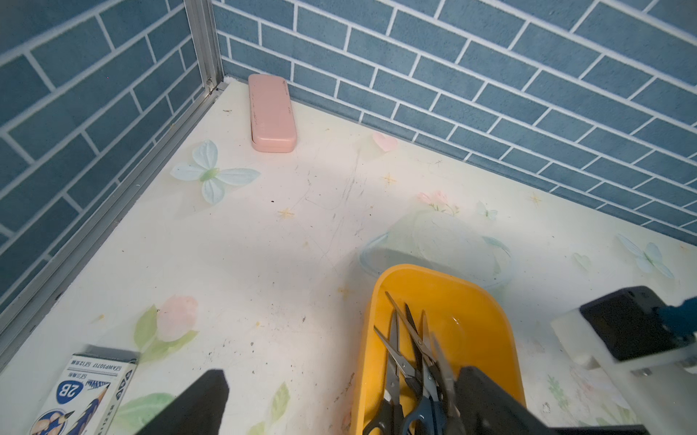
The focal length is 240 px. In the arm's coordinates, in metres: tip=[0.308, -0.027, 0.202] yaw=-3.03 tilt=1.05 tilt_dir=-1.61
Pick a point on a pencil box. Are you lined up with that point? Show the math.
Pencil box: at (87, 392)
Going straight down, the gripper lands at: (294, 384)
Offset right in the picture ≈ -0.177 m
Offset up in the picture ≈ -0.006 m
Picture right, in the arm's axes = (cos(yaw), sin(yaw)) = (cos(-3.03), sin(-3.03)) = (-0.994, -0.111)
Picture up, in the arm's axes = (-sin(yaw), cos(yaw)) = (0.111, -0.994)
Move = offset right × picture right + offset up × picture up = -0.177 × (-0.994, -0.111) + (-0.006) × (0.111, -0.994) = (0.175, 0.026) m
Target = tip + move = (0.308, -0.027) + (0.175, 0.026) = (0.483, -0.001) m
Distance to move = √(0.175² + 0.026²) = 0.177 m
Lined up (within 0.02 m)? 0.177 ≥ 0.02, so no
